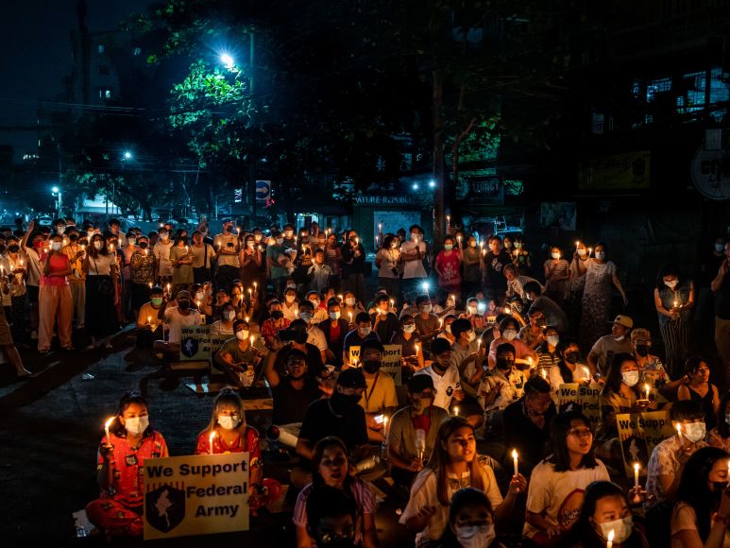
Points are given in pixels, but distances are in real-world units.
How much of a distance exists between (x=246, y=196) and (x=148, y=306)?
22.9 metres

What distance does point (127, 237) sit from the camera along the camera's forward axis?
20197 millimetres

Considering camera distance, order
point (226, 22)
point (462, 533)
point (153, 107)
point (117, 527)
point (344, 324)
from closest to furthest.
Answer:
point (462, 533) < point (117, 527) < point (344, 324) < point (226, 22) < point (153, 107)

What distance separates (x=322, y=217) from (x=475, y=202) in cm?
1756

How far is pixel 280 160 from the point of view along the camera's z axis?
27.0 m

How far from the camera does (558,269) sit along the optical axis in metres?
15.6

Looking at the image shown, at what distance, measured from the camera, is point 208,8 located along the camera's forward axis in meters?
22.7

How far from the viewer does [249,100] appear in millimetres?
22678

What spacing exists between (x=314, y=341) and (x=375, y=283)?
46.3ft

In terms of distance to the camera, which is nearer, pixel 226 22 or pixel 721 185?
pixel 721 185

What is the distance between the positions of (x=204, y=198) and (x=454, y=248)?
34.5 m

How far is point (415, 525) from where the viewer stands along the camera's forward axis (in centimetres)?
520

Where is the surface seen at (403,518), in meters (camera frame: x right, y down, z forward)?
(0.27, 1.71, 5.30)

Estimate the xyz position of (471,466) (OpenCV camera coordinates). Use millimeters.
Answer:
(757, 1365, 5380)

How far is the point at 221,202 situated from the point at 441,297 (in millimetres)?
38348

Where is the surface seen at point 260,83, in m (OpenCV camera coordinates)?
(-3.10, -5.63, 22.17)

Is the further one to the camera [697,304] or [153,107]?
[153,107]

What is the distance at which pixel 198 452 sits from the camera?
259 inches

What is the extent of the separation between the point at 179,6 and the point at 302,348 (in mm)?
16307

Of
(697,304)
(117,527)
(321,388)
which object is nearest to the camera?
(117,527)

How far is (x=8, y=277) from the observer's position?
1298 cm

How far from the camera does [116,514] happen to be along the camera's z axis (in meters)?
6.11

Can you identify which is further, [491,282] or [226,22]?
[226,22]
